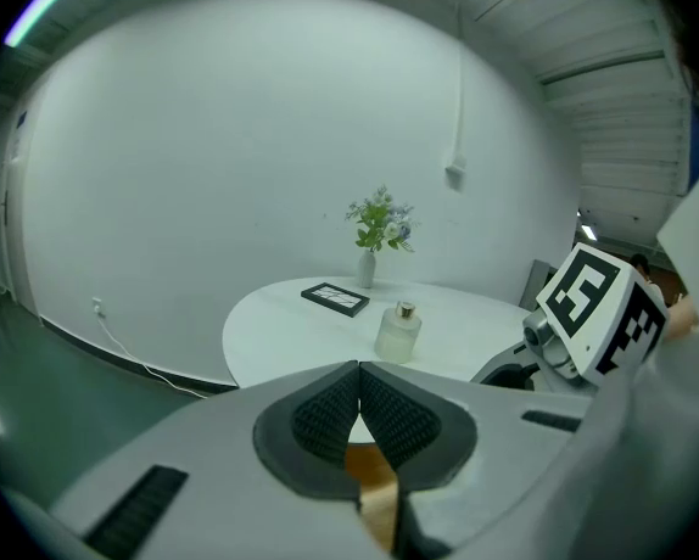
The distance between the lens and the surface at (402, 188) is 26.3 in.
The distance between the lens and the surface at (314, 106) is 19.9 in.
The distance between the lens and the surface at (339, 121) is 21.3 in.
